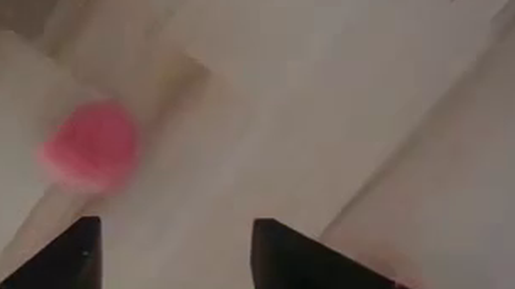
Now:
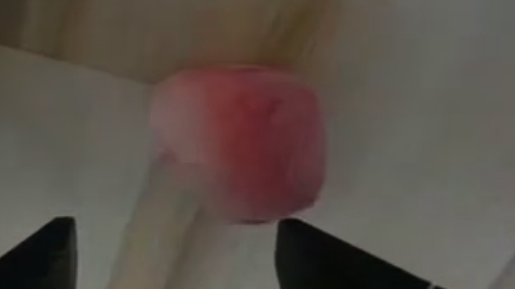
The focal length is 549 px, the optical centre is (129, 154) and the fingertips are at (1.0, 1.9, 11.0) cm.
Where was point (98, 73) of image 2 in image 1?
[66, 74]
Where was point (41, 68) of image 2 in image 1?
[40, 60]
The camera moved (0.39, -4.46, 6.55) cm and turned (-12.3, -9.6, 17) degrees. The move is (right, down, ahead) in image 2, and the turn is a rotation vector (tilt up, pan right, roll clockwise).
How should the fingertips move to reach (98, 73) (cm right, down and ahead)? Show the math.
Match in image 1: (66, 74)
Lens distortion: small
Corrected for the turn = (66, 74) rotated by (12.3, 9.6, -17) degrees = (117, -40)
Disparity in y = -40 − 73 = -113 px
Pixels from centre = -40 − 154 = -194 px
Depth = (focal length × move down − pixels from centre × move ahead) / disparity = (549 × (-4.46) − (-194) × 6.55) / (-113) = (-2448.54 − (-1270.7)) / (-113) = -1177.84 / (-113) = 10.4 cm
Right of the camera = (x − centre x) × depth / focal length = (98 − 129) × 10.4 / 549 = -0.6 cm
Down from the camera = (y − centre y) × depth / focal length = (73 − 154) × 10.4 / 549 = -1.5 cm
Offset = (right, down, depth) − fingertips = (-0.6, -1.5, 10.4) − (1.0, 1.9, 11.0) = (-1.6, -3.4, -0.6) cm
If I closed now, would that point be between the fingertips? no
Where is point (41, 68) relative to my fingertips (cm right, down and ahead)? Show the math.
Match in image 1: (40, 60)
Lens distortion: small
Corrected for the turn = (40, 60) rotated by (12.3, 9.6, -17) degrees = (87, -45)
Disparity in y = -45 − 68 = -113 px
Pixels from centre = -45 − 154 = -199 px
Depth = (focal length × move down − pixels from centre × move ahead) / disparity = (549 × (-4.46) − (-199) × 6.55) / (-113) = (-2448.54 − (-1303.45)) / (-113) = -1145.09 / (-113) = 10.1 cm
Right of the camera = (x − centre x) × depth / focal length = (41 − 129) × 10.1 / 549 = -1.6 cm
Down from the camera = (y − centre y) × depth / focal length = (68 − 154) × 10.1 / 549 = -1.6 cm
Offset = (right, down, depth) − fingertips = (-1.6, -1.6, 10.1) − (1.0, 1.9, 11.0) = (-2.6, -3.5, -0.9) cm
If I closed now, would that point be between the fingertips? no
